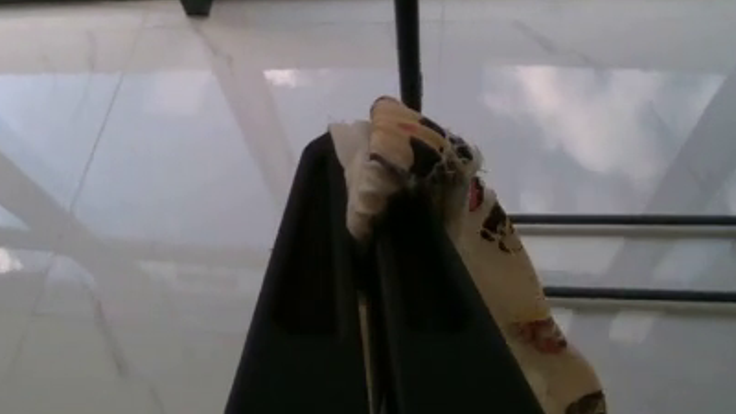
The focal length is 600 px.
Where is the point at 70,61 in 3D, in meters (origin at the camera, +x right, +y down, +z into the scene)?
(-0.750, -0.366, 1.416)

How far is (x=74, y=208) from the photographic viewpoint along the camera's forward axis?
1193mm

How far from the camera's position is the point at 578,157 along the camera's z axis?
4.032 feet

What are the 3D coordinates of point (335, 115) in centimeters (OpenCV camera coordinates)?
(-7.2, -19.8, 128.4)

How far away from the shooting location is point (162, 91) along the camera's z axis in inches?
53.06

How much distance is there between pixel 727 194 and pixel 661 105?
0.688ft

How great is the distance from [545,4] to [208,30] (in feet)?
2.611

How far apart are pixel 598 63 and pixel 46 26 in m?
1.363

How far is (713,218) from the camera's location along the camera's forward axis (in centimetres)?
114.9

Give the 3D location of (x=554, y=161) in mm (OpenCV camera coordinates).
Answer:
(361, -93, 1229)

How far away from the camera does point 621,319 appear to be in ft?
3.603

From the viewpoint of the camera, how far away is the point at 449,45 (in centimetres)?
136.9

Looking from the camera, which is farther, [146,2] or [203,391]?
[146,2]

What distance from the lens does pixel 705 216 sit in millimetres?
1158

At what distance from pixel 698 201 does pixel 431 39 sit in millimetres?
620

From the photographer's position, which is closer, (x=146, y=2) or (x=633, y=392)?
(x=633, y=392)

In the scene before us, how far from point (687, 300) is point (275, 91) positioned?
884 mm

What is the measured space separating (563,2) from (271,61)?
0.678 meters

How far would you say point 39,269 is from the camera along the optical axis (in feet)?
3.707

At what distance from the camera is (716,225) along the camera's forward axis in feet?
3.799
